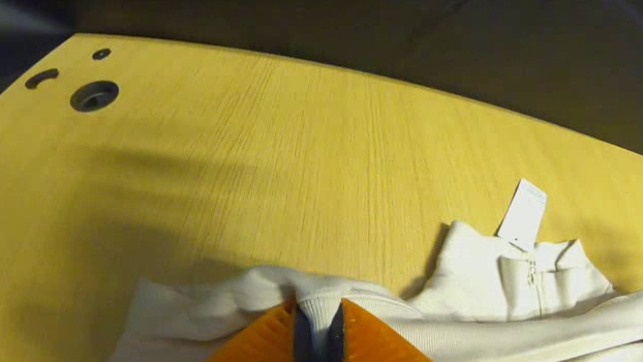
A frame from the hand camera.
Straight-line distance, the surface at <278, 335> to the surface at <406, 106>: 12.6 in.
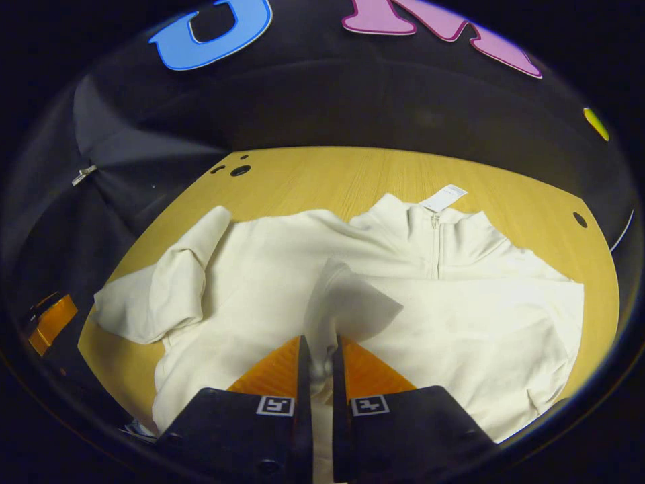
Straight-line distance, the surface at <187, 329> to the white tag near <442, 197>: 17.3 in.
